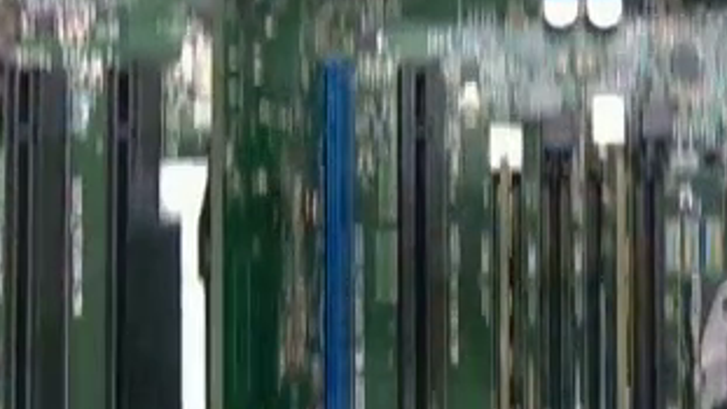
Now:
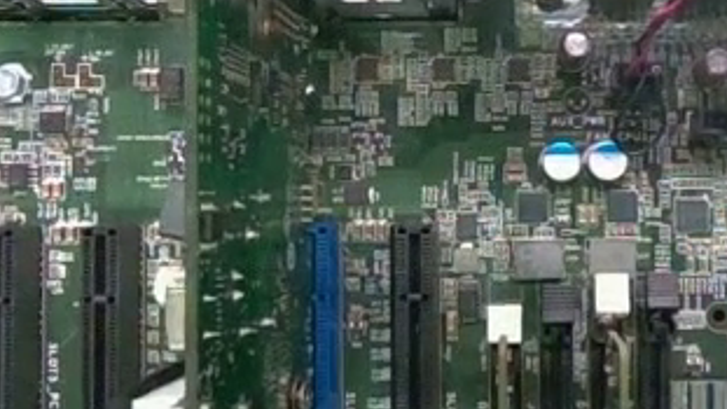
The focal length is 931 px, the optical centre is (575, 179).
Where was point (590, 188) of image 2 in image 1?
[587, 34]
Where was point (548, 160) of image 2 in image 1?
[548, 5]
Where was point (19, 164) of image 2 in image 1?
[45, 12]
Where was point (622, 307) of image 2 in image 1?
[618, 134]
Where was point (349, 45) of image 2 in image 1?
out of view
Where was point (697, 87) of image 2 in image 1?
out of view
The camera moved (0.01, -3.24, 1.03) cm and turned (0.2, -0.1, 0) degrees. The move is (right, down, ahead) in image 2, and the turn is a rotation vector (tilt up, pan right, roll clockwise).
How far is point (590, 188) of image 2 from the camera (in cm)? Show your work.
Match in image 1: (587, 34)
Lens distortion: small
Corrected for the turn = (587, 34) rotated by (-0.2, 0.1, 0) degrees = (589, 37)
Parallax in y = 37 - 188 = -151 px
Pixels from centre = 37 - 179 = -142 px
Depth = (focal length * move down - pixels from centre * move ahead) / parallax = (931 * (-3.24) - (-142) * 1.03) / (-151) = (-3016.44 - (-146.26)) / (-151) = -2870.18 / (-151) = 19.0 cm
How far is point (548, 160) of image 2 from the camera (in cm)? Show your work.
Match in image 1: (548, 5)
Lens distortion: small
Corrected for the turn = (548, 5) rotated by (-0.2, 0.1, 0) degrees = (550, 8)
Parallax in y = 8 - 160 = -152 px
Pixels from centre = 8 - 179 = -171 px
Depth = (focal length * move down - pixels from centre * move ahead) / parallax = (931 * (-3.24) - (-171) * 1.03) / (-152) = (-3016.44 - (-176.13)) / (-152) = -2840.31 / (-152) = 18.7 cm
